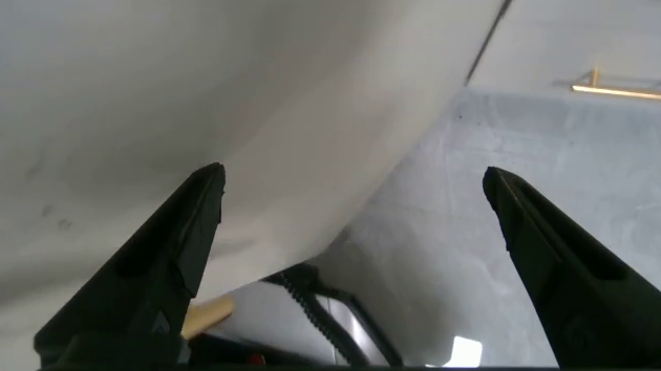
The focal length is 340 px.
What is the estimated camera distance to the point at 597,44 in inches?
16.19

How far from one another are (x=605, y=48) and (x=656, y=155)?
0.355 m

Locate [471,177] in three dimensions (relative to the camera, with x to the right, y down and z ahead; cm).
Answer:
(28.5, -1.7, 69.4)

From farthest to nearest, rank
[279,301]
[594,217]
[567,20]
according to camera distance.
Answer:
[594,217] → [279,301] → [567,20]

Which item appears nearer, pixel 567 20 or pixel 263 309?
pixel 567 20

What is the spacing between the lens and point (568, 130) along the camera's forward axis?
657 millimetres

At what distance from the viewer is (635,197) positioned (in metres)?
0.630

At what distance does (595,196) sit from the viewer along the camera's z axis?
2.114 feet

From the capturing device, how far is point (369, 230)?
72.9 cm

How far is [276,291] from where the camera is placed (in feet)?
1.620

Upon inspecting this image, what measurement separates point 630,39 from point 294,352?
0.576m

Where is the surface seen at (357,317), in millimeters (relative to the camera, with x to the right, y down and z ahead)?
(37, 183, 478)

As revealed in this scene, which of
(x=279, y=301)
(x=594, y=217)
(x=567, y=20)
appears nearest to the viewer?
(x=567, y=20)

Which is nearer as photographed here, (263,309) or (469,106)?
(263,309)

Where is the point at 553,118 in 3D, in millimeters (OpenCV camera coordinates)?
(431, -129, 659)

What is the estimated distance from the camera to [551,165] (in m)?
0.664

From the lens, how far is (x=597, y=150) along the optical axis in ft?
2.125

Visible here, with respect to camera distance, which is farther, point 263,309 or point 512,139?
point 512,139

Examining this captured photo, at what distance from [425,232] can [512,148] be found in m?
0.240

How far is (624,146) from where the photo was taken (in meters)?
0.638

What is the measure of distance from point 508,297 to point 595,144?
33.6cm

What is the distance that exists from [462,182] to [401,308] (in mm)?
286

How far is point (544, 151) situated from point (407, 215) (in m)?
0.292
